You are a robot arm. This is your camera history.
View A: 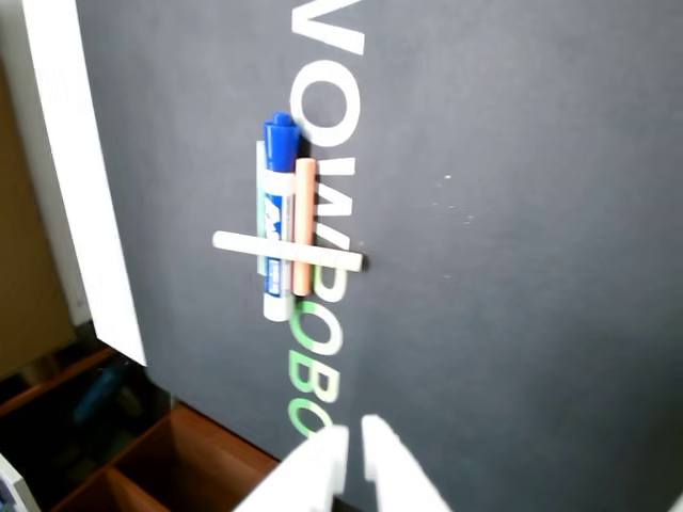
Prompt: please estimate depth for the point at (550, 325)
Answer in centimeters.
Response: Approximately 16.6 cm.

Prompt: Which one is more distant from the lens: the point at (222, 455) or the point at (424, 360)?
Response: The point at (222, 455).

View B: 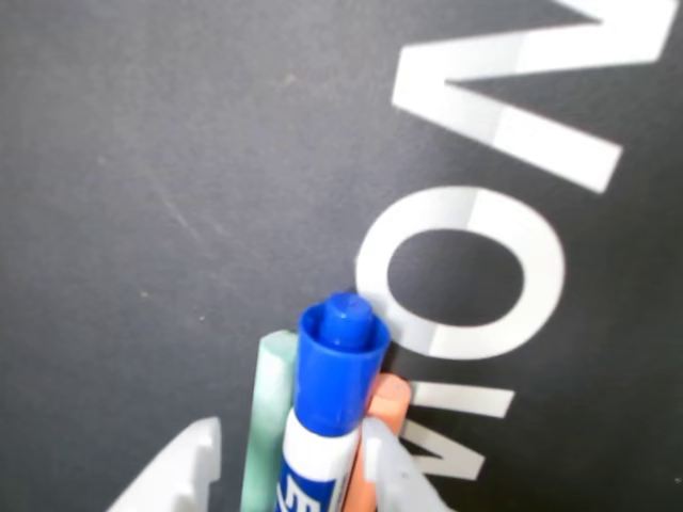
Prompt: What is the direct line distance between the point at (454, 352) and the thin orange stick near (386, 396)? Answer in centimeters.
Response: Approximately 1.8 cm.

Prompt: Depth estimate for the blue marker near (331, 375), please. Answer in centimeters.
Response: Approximately 6.8 cm.

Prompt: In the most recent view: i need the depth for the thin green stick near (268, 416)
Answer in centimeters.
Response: Approximately 8.5 cm.

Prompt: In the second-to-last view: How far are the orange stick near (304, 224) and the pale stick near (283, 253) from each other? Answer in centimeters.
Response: Approximately 2.0 cm.

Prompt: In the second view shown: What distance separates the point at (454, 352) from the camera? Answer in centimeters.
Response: Approximately 8.1 cm.

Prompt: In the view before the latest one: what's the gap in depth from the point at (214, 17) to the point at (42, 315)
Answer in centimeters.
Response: Approximately 24.5 cm.

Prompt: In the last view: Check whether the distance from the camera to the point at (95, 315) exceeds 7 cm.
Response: Yes.

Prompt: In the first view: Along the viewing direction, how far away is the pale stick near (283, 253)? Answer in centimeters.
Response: Approximately 20.0 cm.

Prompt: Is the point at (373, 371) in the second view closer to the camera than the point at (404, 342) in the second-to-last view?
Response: Yes.

